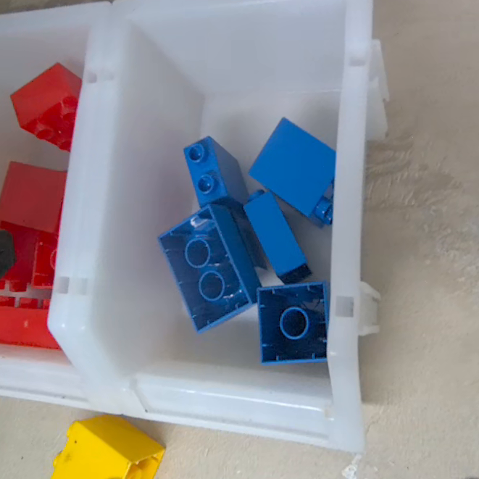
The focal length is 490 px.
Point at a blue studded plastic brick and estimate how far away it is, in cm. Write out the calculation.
Pixel: (206, 250)
Endpoints: (192, 216), (232, 316)
Apparent size = sqrt((232 - 192)**2 + (316 - 216)**2) = 108 px
True size ~ 4.8 cm
Distance from the camera = focal length * true size / apparent size = 490 * 4.8 / 108 = 21.8 cm
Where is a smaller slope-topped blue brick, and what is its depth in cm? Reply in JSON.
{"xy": [293, 307], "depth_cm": 21.6}
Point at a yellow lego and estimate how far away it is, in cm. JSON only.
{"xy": [109, 452], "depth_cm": 24.2}
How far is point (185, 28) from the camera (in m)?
0.223
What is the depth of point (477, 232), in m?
0.241
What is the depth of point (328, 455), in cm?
24.4
